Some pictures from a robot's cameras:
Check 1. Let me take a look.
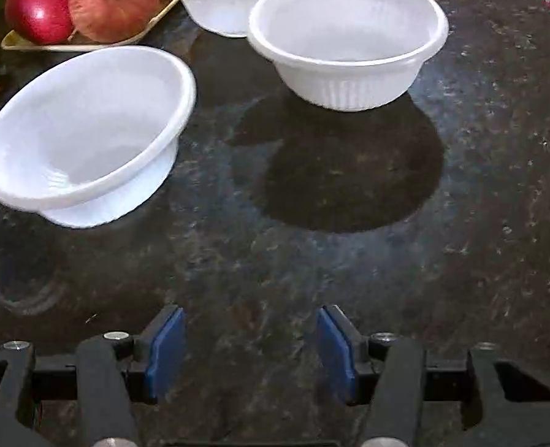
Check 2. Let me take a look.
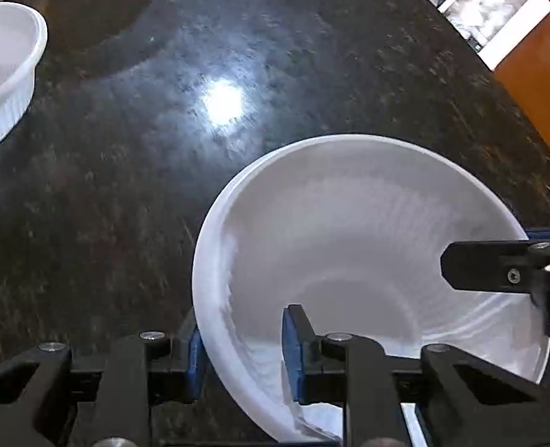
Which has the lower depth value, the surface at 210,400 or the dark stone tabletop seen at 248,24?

the surface at 210,400

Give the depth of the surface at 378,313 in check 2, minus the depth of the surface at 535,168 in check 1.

-6.3 centimeters

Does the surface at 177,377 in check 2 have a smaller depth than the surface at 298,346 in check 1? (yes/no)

yes

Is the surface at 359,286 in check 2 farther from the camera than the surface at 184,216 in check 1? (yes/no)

no

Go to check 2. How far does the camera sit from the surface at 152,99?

around 29.5 centimeters

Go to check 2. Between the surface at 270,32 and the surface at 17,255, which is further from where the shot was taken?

the surface at 270,32

